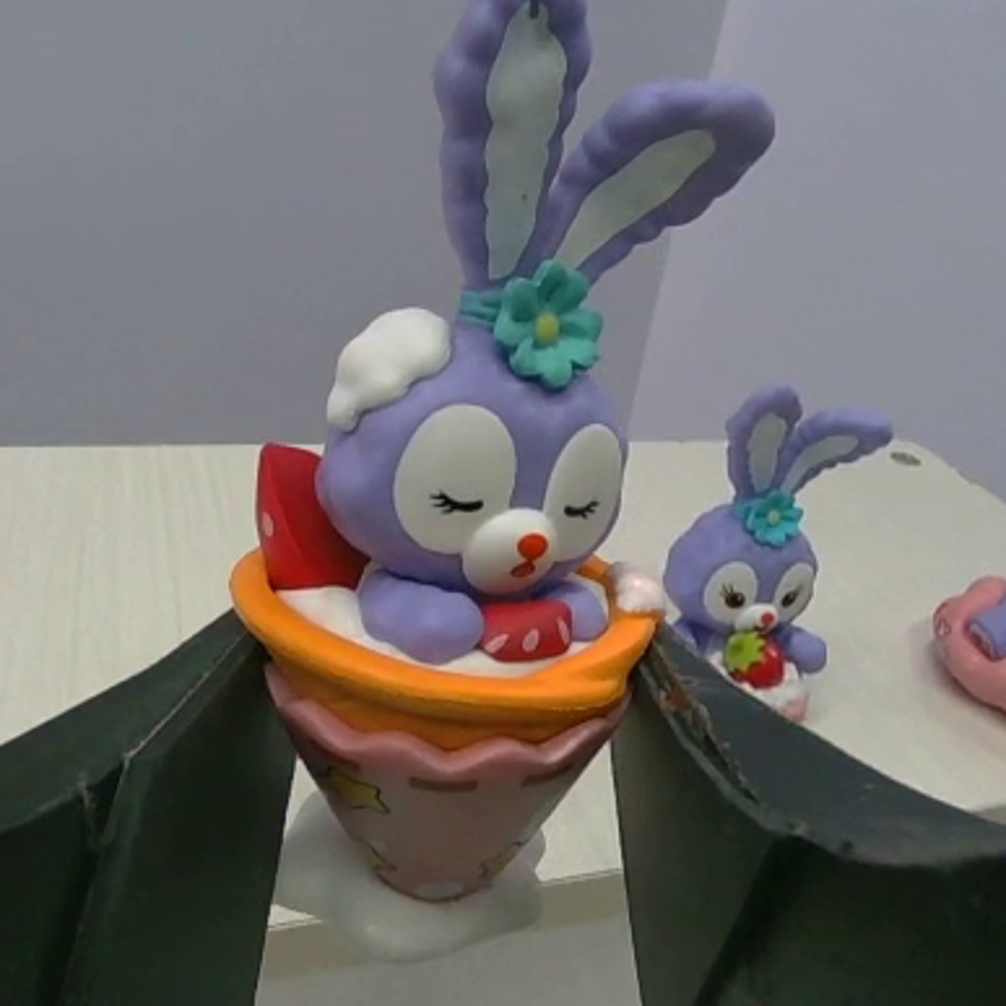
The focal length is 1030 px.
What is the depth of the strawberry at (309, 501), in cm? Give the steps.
True span ≈ 1.6 cm
Edge pixels: (307, 451), (314, 586)
Span in pixels = √((314 - 307)² + (586 - 451)²) = 135 px
Distance = focal length · true span / span in pixels = 1030 · 1.6 / 135 = 12.2 cm
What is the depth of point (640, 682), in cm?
11.3
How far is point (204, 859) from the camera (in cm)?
9.7
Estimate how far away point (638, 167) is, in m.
0.105
